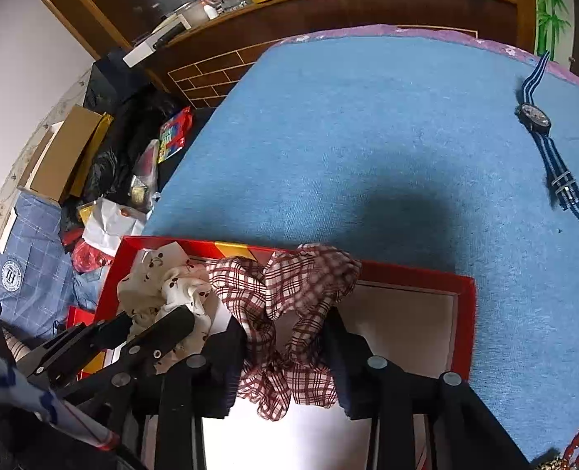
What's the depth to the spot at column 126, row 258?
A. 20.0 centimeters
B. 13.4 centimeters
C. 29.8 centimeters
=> A
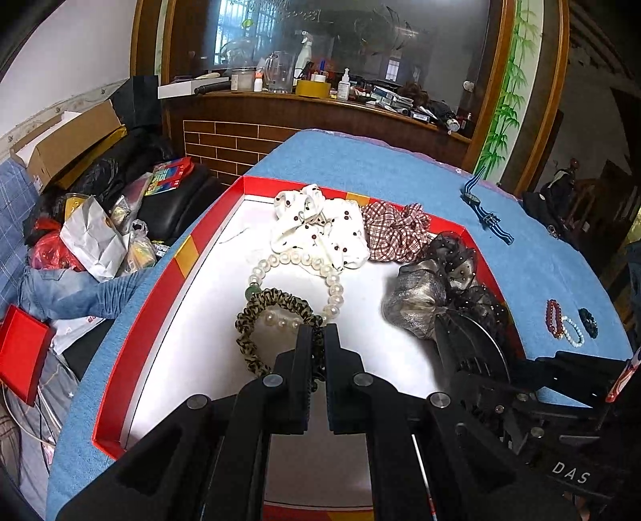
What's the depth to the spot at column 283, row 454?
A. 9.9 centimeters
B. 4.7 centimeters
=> A
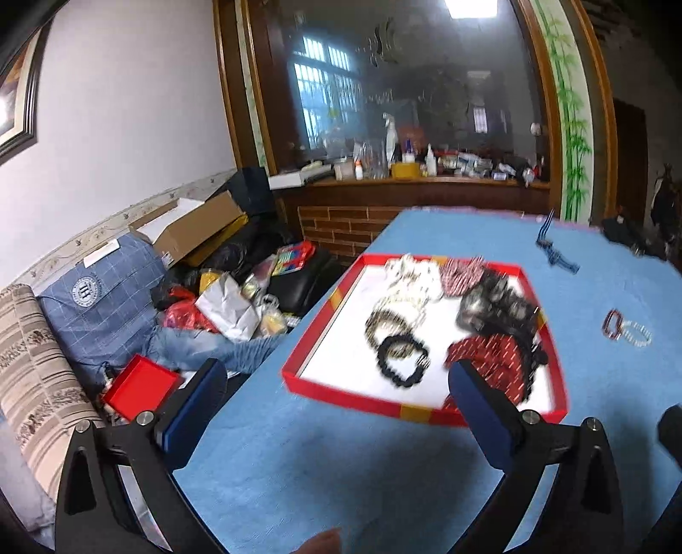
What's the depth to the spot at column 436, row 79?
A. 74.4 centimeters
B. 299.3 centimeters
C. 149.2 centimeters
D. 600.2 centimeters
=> A
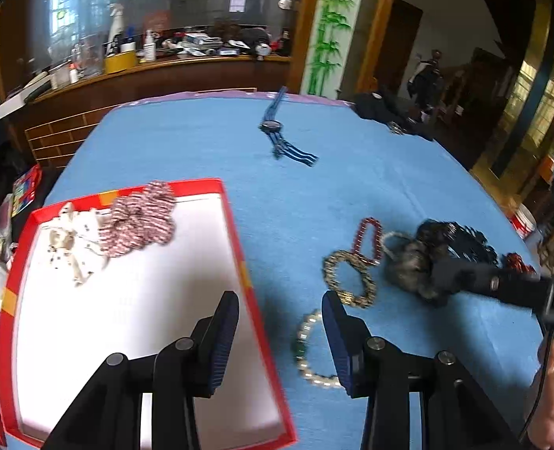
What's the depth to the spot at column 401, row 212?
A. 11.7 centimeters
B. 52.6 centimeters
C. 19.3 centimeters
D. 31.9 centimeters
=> D
